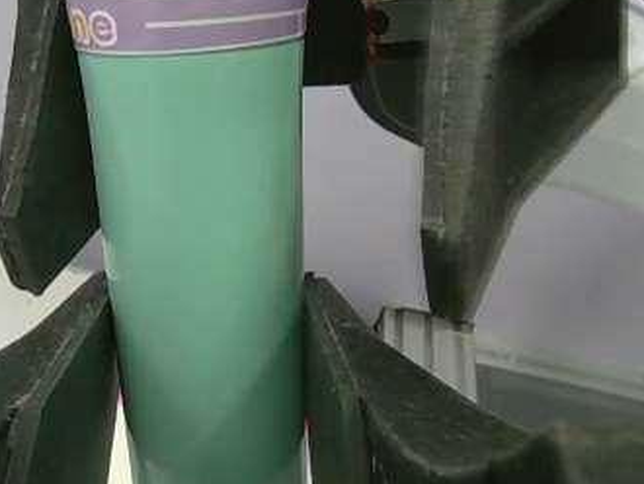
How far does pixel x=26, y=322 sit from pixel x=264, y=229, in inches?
23.9 inches
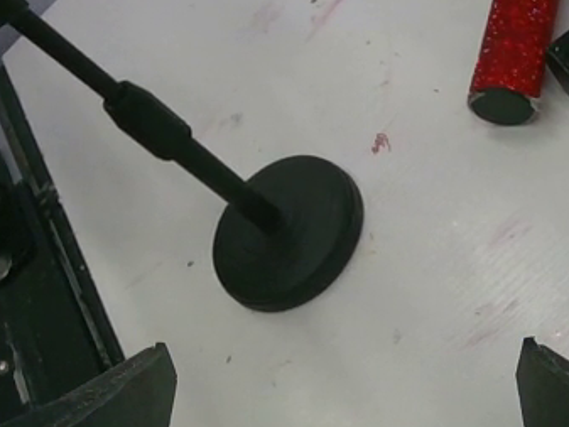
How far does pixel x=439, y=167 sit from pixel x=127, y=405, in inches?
12.3 inches
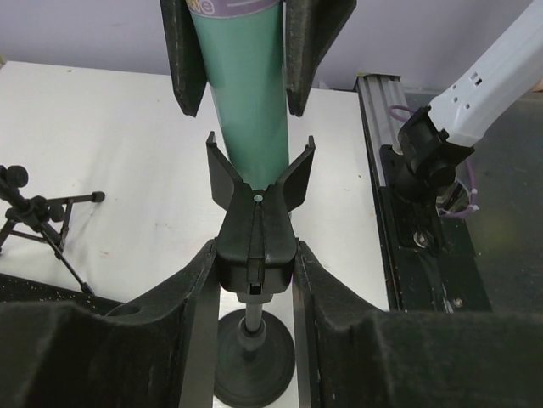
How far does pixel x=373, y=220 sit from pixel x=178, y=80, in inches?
17.2 inches
